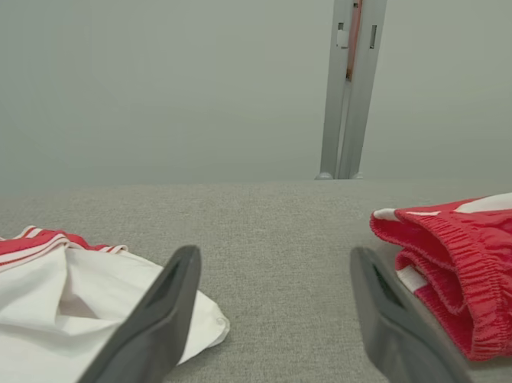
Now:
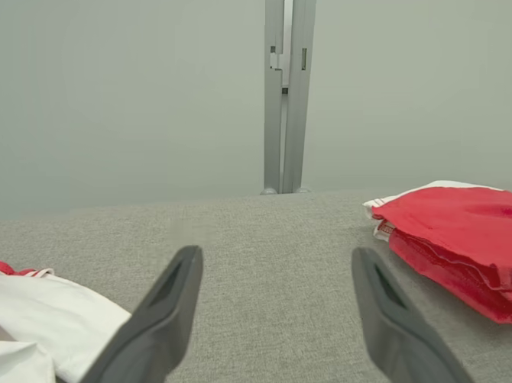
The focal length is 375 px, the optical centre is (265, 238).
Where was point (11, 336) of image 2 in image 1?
[94, 314]
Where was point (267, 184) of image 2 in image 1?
[323, 168]
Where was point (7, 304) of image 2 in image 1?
[90, 280]
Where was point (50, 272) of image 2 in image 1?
[124, 249]
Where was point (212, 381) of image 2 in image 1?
[294, 375]
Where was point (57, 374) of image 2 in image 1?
hidden
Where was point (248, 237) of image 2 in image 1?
[320, 224]
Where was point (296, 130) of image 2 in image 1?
[358, 113]
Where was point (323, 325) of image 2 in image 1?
hidden
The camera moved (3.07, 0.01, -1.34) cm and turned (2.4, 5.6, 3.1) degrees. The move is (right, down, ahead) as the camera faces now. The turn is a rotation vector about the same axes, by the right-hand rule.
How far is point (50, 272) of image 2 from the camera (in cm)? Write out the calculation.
In image 1: (124, 249)
Lens distortion: small
Without the rotation = (124, 249) rotated by (-2.4, -5.6, -3.1) degrees = (81, 275)
Disparity in x = 81 - 50 = 31 px
Pixels from centre = 81 - 265 = -184 px
Depth = (focal length * move right - pixels from centre * move ahead) / disparity = (375 * 3.07 - (-184) * (-1.34)) / 31 = (1151.25 - 246.56) / 31 = 904.69 / 31 = 29.2 cm
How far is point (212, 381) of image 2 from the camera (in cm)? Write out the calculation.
In image 1: (294, 375)
Lens distortion: small
Without the rotation = (294, 375) rotated by (-2.4, -5.6, -3.1) degrees = (265, 392)
Disparity in x = 265 - 212 = 53 px
Pixels from centre = 265 - 265 = 0 px
Depth = (focal length * move right - pixels from centre * move ahead) / disparity = (375 * 3.07 - 0 * (-1.34)) / 53 = (1151.25 - 0) / 53 = 1151.25 / 53 = 21.7 cm
